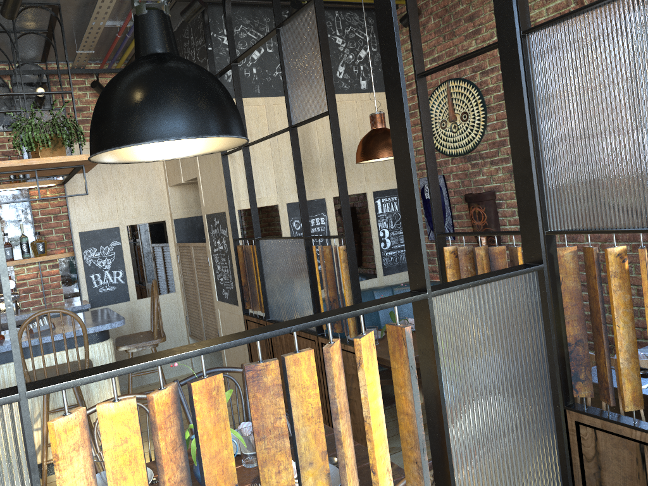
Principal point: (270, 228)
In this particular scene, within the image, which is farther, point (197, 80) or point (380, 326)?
point (380, 326)

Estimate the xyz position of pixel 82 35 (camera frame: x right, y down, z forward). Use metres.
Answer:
(-1.63, -1.67, 4.80)

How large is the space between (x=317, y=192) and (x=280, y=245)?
45.2 inches

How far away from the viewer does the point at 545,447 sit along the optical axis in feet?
4.05

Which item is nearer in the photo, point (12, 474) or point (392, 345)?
point (12, 474)

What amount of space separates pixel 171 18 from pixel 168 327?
9.99 feet

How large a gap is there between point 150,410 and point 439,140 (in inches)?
166

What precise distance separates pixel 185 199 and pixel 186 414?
3610 millimetres

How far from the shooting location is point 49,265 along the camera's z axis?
17.6 feet

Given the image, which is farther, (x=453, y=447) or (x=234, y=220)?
(x=234, y=220)

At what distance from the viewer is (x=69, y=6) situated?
13.6 ft

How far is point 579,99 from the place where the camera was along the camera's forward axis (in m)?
1.70

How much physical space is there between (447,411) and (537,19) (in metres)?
3.46

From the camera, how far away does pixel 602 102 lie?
1.64 m

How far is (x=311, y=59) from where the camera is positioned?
9.94ft

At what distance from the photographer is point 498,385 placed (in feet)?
3.86

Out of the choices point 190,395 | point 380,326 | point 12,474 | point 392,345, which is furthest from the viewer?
point 380,326

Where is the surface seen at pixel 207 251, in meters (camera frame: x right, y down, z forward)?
(-0.56, 0.20, 4.96)

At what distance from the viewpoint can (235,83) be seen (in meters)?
3.95

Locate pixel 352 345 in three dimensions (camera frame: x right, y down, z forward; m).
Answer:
(0.44, 0.64, 3.03)

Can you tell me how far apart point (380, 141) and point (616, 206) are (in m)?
2.12

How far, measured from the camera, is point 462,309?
114cm

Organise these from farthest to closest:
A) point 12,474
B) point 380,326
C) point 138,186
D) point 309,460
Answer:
1. point 138,186
2. point 380,326
3. point 309,460
4. point 12,474
